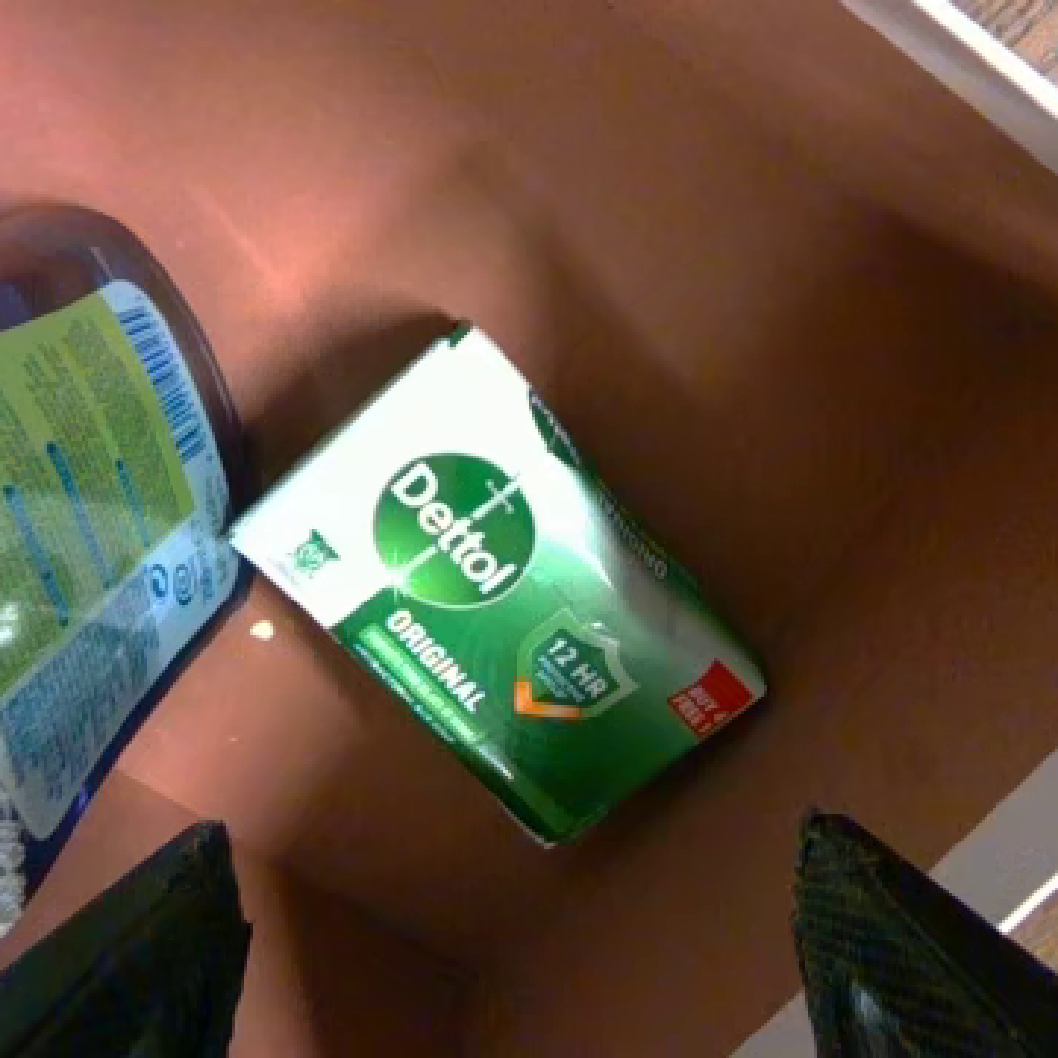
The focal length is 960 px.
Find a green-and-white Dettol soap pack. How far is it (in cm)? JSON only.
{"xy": [445, 533], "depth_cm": 16.3}
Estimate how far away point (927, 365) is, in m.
0.175
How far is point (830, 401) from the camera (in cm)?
17.8
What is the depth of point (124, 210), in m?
0.174
